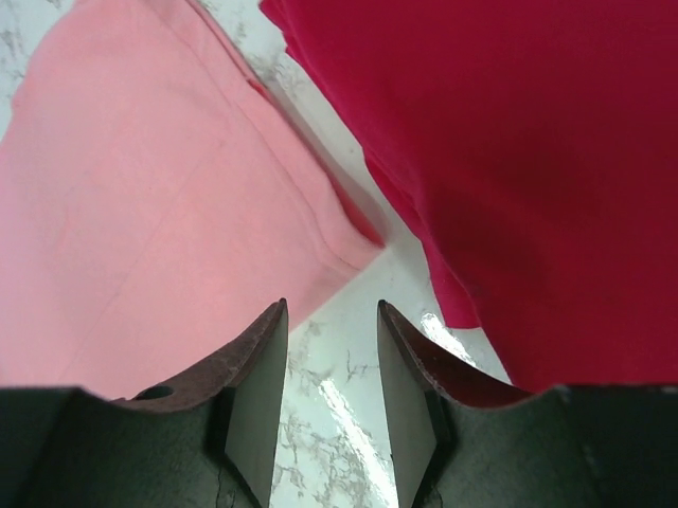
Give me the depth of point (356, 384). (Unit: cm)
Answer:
About 20.9 cm.
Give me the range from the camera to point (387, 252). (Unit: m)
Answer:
About 0.193 m.
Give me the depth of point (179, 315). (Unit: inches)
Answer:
About 11.0 in.
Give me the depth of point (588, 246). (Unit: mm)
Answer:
About 107 mm.
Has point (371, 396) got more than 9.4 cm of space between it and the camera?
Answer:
Yes.
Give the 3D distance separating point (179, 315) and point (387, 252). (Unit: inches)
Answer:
About 6.3 in.
